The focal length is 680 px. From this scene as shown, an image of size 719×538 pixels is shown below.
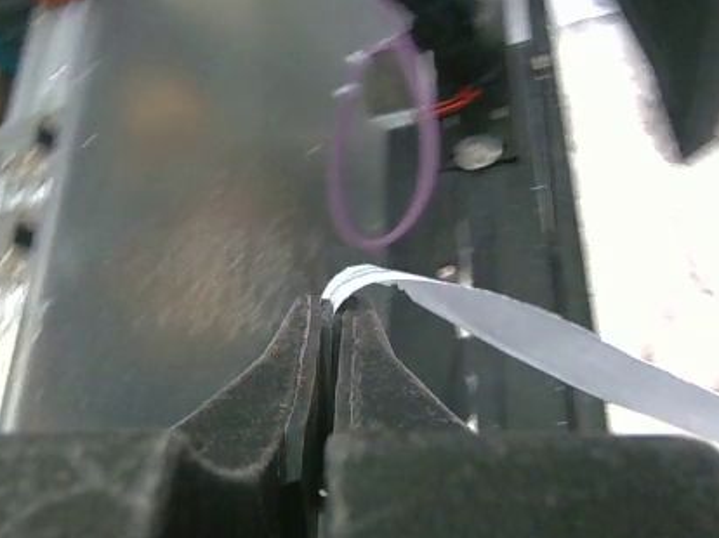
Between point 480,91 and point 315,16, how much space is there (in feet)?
0.665

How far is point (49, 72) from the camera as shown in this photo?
2.573 ft

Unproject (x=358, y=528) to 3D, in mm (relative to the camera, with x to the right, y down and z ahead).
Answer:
(0, 12, 32)

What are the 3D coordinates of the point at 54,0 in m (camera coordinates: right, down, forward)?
(-0.375, -0.330, 0.816)

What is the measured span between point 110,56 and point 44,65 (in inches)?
4.05

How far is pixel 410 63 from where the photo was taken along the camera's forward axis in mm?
586

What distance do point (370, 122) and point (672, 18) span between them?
0.439 meters

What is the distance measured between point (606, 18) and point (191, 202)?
1.292ft

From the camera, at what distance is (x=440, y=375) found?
0.489 m

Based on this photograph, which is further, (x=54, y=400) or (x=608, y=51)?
(x=54, y=400)

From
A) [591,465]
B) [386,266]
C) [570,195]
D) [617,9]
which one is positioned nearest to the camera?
[591,465]

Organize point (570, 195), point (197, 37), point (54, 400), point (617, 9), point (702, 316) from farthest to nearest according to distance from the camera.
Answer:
1. point (197, 37)
2. point (54, 400)
3. point (570, 195)
4. point (702, 316)
5. point (617, 9)

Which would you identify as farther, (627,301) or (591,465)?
(627,301)

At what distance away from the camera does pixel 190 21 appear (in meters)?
0.718

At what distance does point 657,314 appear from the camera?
447 mm

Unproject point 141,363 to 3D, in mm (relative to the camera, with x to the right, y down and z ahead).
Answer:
(-187, 81, 594)

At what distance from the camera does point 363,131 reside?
1.912 feet

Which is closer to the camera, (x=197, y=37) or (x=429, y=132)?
(x=429, y=132)

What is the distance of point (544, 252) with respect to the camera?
1.604 ft

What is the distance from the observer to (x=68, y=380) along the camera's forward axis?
24.38 inches

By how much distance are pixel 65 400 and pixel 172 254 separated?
159 millimetres

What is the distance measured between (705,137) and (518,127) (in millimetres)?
391

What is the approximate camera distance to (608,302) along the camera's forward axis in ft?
1.514
